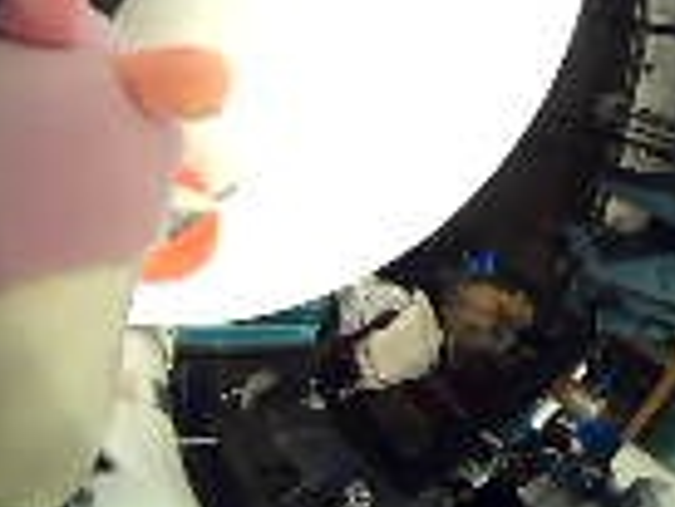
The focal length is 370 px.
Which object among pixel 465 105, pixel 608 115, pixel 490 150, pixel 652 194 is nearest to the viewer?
pixel 465 105

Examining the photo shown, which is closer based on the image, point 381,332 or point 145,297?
point 145,297

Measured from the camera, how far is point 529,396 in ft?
3.350

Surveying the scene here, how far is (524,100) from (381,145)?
0.245 m

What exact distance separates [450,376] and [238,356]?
153.6 centimetres

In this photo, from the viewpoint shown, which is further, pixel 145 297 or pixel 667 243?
pixel 667 243

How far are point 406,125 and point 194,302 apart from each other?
33.5cm

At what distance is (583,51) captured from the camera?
1391 millimetres

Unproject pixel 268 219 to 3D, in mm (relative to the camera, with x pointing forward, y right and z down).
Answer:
(431, -78, -36)

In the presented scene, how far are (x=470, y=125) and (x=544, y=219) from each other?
69.40 inches

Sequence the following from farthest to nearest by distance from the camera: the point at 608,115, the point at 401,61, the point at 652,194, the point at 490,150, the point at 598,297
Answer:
the point at 608,115, the point at 598,297, the point at 652,194, the point at 490,150, the point at 401,61

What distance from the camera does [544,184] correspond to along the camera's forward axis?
1.759m

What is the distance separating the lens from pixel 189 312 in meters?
0.475

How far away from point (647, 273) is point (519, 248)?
0.904 metres

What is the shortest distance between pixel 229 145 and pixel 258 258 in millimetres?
145

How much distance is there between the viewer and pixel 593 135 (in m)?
1.710

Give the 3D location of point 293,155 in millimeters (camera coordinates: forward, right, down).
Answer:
(394, -49, -101)

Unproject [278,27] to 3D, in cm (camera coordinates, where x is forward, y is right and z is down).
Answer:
(30.6, -6.6, -20.4)

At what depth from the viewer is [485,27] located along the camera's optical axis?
370 mm

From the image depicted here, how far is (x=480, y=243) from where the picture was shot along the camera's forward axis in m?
1.783

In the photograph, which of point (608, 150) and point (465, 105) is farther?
point (608, 150)

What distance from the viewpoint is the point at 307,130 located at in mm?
381

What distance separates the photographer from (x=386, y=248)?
52.3cm
